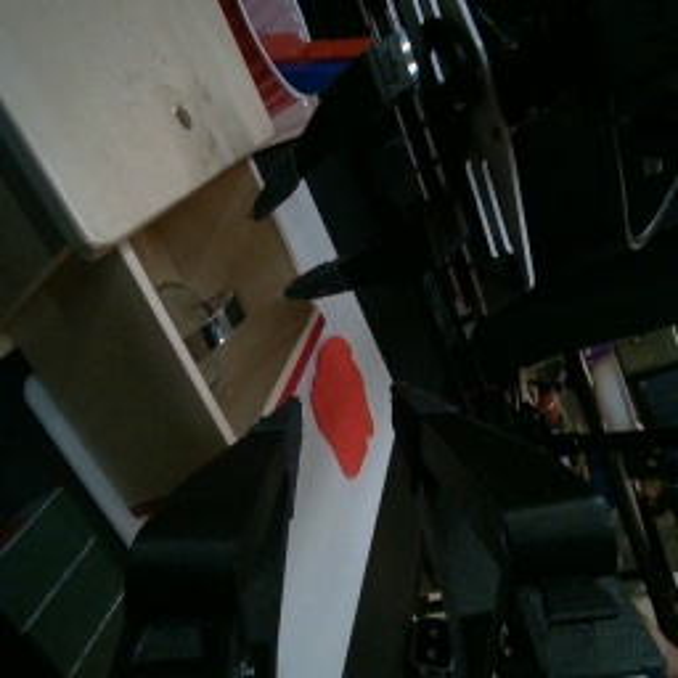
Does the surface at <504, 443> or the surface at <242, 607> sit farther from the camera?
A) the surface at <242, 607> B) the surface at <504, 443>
B) the surface at <504, 443>
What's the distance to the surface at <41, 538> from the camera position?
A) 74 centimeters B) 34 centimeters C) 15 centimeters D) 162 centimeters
C) 15 centimeters
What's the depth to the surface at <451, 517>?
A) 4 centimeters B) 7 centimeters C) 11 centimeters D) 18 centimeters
C) 11 centimeters
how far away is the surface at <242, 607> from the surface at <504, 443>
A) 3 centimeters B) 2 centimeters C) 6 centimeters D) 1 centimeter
C) 6 centimeters
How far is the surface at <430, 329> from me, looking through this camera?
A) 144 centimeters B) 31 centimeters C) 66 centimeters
C) 66 centimeters
